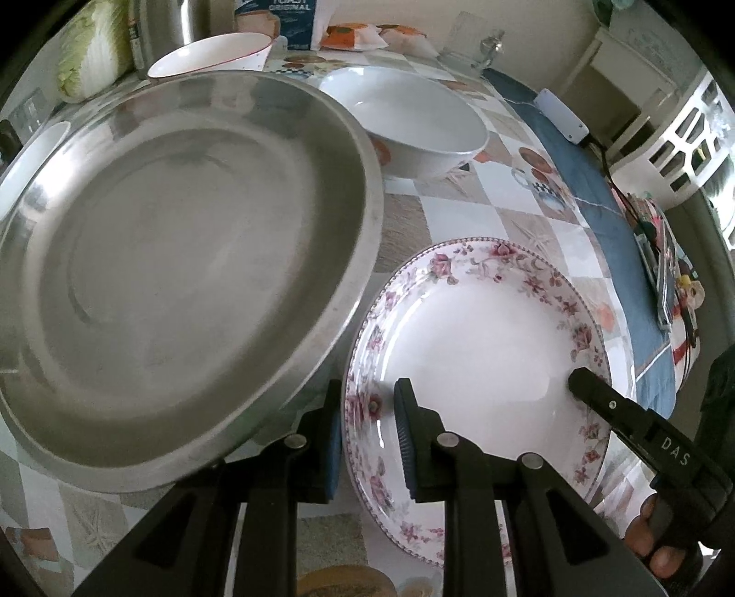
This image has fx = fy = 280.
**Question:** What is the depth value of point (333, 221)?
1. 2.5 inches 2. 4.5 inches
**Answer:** 2. 4.5 inches

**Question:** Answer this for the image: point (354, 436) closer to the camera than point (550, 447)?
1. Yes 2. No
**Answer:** 1. Yes

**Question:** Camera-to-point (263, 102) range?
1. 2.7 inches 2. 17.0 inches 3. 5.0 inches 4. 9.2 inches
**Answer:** 3. 5.0 inches

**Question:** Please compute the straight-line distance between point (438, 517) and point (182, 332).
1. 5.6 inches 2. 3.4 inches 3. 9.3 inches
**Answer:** 1. 5.6 inches

